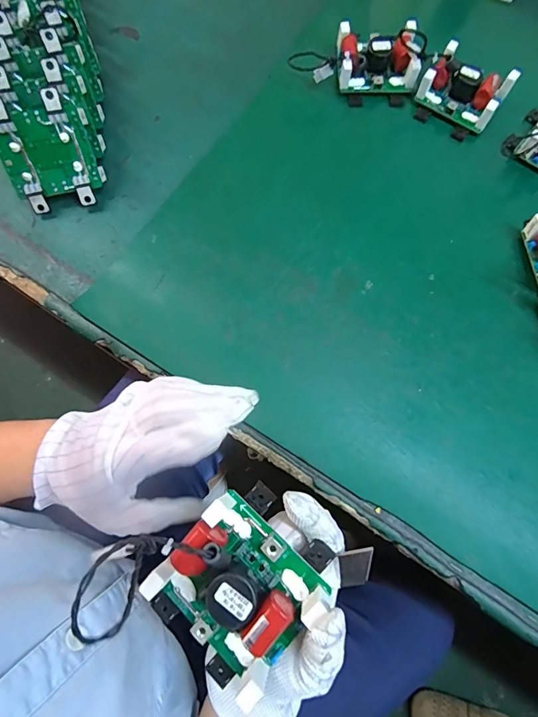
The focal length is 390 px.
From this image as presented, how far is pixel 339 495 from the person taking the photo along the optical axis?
33.4cm

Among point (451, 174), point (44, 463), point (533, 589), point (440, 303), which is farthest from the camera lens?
point (451, 174)

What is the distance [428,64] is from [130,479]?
0.498 metres

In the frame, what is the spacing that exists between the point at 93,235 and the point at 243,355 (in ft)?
0.672

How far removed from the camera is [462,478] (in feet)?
1.102

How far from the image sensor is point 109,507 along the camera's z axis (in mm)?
261

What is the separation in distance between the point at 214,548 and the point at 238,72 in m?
0.512

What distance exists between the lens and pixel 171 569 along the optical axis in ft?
0.760

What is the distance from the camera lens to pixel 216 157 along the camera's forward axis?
1.420 feet

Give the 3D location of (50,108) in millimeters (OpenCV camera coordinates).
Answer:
(-202, -231, 362)

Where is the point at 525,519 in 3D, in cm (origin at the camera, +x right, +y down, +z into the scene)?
(21.3, 13.4, 32.5)

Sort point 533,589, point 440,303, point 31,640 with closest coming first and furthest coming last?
point 31,640 < point 533,589 < point 440,303

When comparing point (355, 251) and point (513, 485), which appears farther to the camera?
point (355, 251)

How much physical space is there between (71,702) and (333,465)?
0.739 feet

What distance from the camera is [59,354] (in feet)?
3.790

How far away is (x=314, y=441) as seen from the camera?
0.344 metres

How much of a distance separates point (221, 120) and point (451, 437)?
41.7 centimetres

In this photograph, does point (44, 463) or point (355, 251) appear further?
point (355, 251)

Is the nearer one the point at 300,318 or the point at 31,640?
the point at 31,640

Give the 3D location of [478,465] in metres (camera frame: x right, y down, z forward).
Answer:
(0.181, 0.092, 0.338)

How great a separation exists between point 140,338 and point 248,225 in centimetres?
16.1

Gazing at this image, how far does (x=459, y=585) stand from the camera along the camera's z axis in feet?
1.031

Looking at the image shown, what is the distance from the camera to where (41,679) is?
0.660 feet
